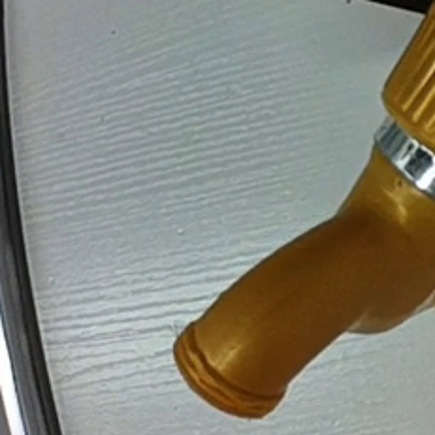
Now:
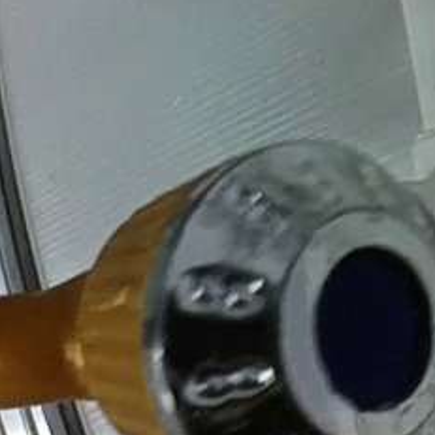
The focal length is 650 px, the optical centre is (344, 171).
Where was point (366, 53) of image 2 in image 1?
hidden
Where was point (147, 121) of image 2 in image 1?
[195, 105]
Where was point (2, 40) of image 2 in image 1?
out of view
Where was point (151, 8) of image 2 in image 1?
out of view
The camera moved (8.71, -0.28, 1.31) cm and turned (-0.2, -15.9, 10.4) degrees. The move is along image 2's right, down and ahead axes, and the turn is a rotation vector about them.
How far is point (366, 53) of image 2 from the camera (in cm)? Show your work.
Same point in image 1: hidden, so can't triangulate
Depth: about 21.1 cm
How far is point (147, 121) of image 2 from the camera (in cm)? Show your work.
Same point in image 1: (195, 105)
Lens distortion: too large to triangulate
Depth: about 25.2 cm
